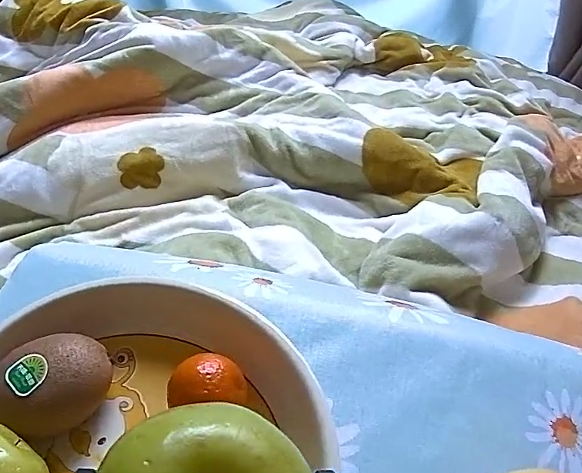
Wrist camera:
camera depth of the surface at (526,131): 68 cm.
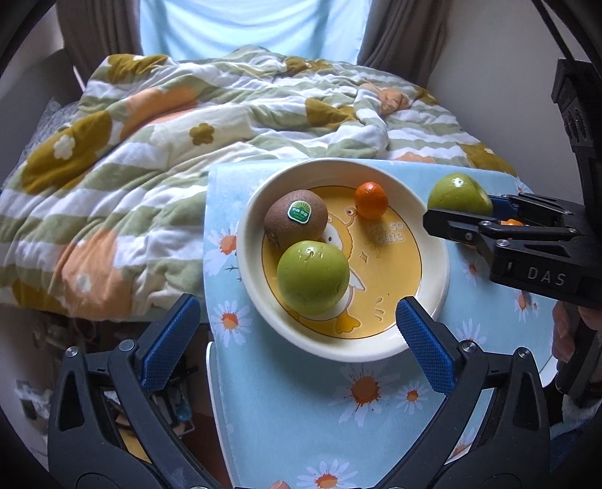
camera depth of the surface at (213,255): 20 cm.
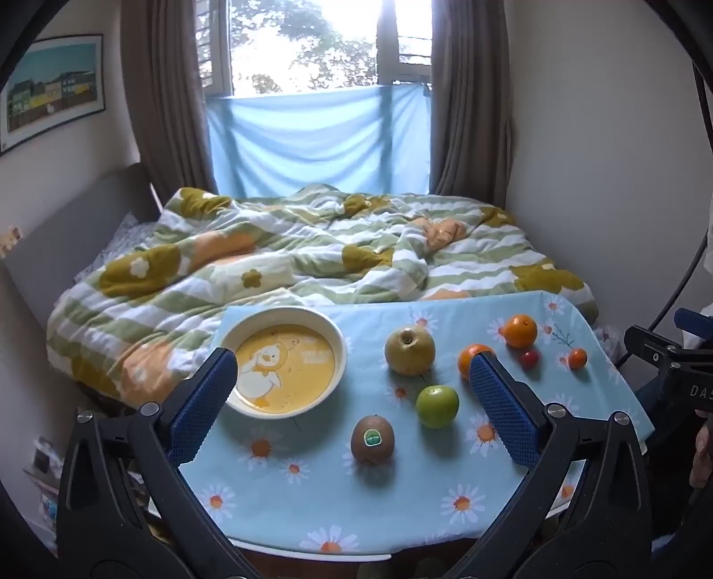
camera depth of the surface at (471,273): 83 cm.
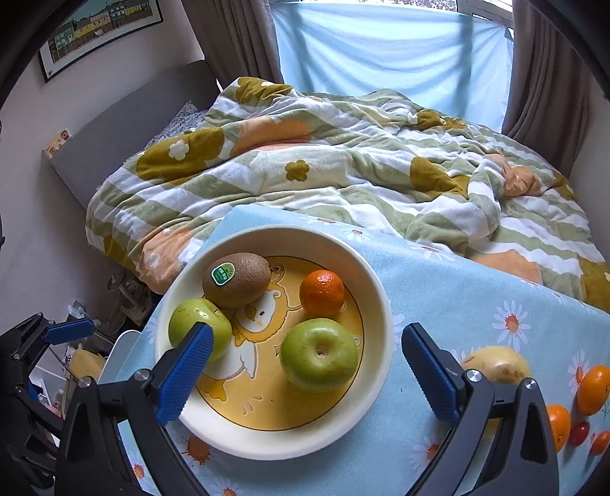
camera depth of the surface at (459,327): 17 cm.
